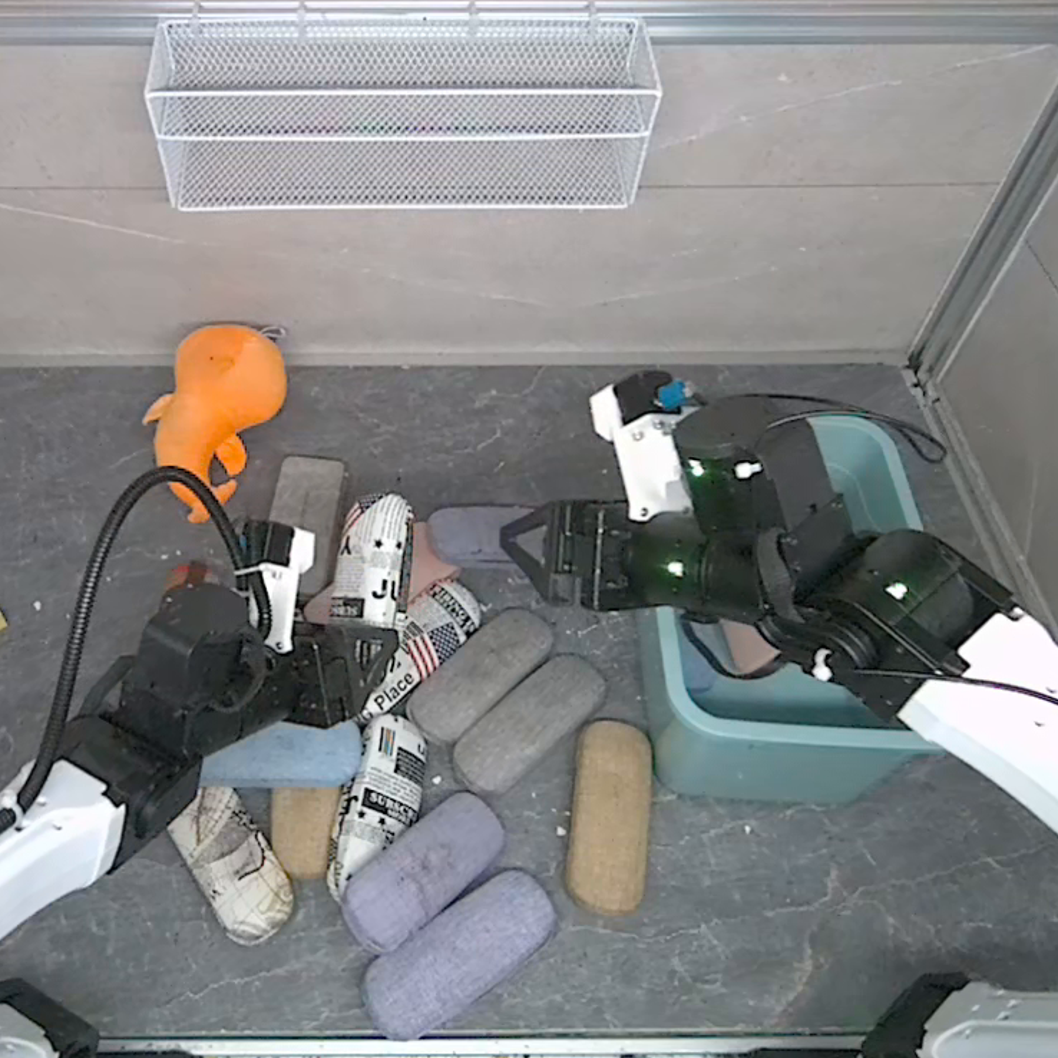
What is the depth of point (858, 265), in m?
1.172
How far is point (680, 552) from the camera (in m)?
0.602
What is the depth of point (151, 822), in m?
0.614
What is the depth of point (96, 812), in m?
0.575
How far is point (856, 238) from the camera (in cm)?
114.6
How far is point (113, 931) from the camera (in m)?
0.835
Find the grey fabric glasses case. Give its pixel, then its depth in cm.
(545, 710), 91.6 cm
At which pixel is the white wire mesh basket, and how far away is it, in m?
(245, 124), 0.901 m
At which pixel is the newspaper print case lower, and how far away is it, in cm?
(389, 793), 86.1 cm
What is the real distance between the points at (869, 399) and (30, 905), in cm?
104.8
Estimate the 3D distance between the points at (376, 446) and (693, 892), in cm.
54.2
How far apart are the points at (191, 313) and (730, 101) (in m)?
0.622
